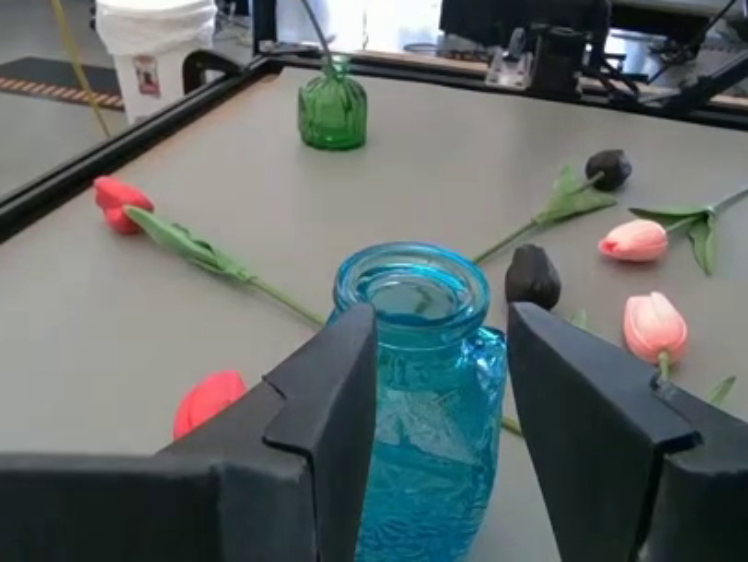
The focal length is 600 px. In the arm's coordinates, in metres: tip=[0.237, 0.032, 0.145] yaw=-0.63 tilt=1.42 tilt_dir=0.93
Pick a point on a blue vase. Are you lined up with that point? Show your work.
Blue vase: pixel (420, 380)
Where the gripper would land if lowered straight down: below the image
Gap right in the image ~ 0.002 m
Gap up in the image ~ 0.041 m
Image right, in the arm's axes = (cos(yaw), sin(yaw)) = (cos(-0.63), sin(-0.63)) = (0.808, -0.589)
Image up, in the arm's axes = (-sin(yaw), cos(yaw)) = (0.589, 0.808)
Move = gap right * image right + gap up * image up = 0.002 * (0.808, -0.589) + 0.041 * (0.589, 0.808) = (0.026, 0.032) m
New position = tip + move = (0.237, 0.032) + (0.026, 0.032) = (0.263, 0.064) m
Distance to move = sqrt(0.026**2 + 0.032**2) = 0.041 m
Lined up (within 0.02 m)? 0.041 >= 0.02, so no
